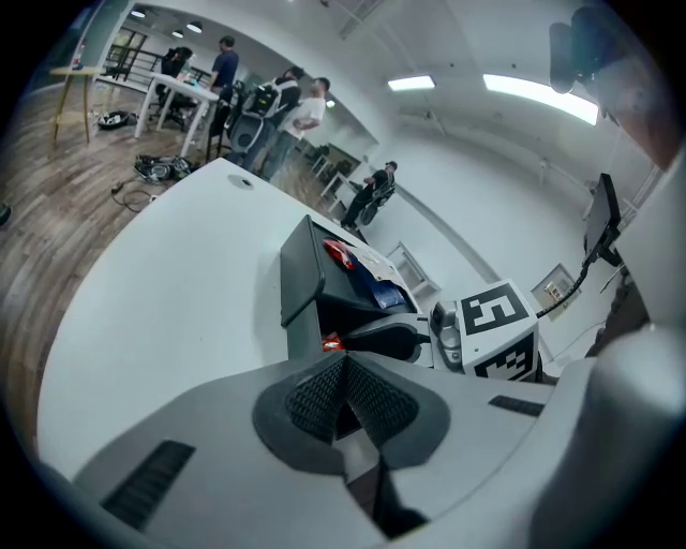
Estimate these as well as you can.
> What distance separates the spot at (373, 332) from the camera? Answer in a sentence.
The spot at (373, 332) appears at a camera distance of 0.19 metres.
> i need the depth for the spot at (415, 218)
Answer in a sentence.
From where the picture was taken, the spot at (415, 218) is about 2.73 metres away.
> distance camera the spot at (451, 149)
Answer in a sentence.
Looking through the camera, the spot at (451, 149) is about 2.37 metres away.
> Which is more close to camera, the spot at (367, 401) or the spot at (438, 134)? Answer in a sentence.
In the comparison between the spot at (367, 401) and the spot at (438, 134), the closer to the camera is the spot at (367, 401).
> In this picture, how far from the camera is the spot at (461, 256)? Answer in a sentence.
From the lens, the spot at (461, 256) is about 2.05 metres away.
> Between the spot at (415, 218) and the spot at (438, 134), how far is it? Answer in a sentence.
Between the spot at (438, 134) and the spot at (415, 218), the distance is 2.16 metres.
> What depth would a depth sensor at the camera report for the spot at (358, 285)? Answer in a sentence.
In camera coordinates, the spot at (358, 285) has a depth of 0.22 metres.
